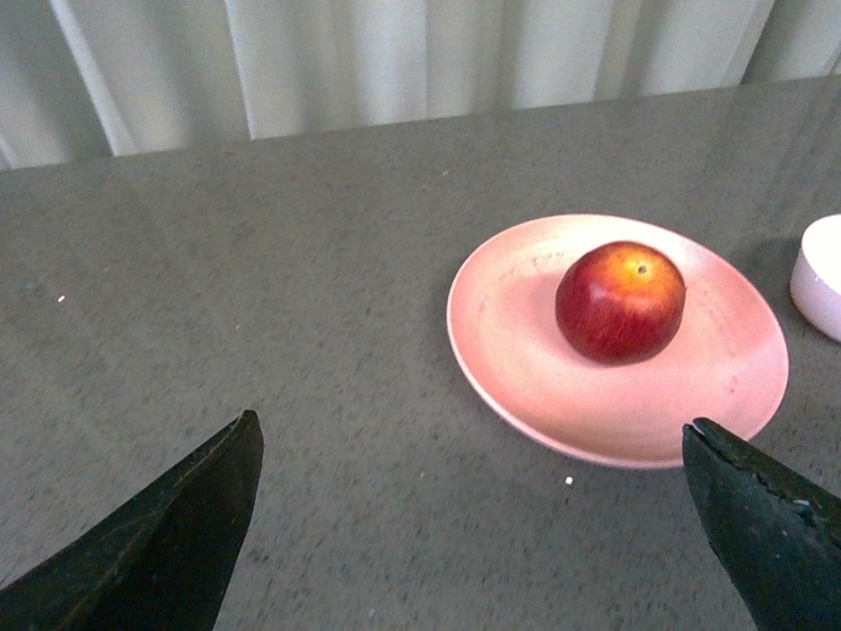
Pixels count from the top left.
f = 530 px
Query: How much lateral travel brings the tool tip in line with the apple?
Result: right 113 mm
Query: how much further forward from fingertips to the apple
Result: 204 mm
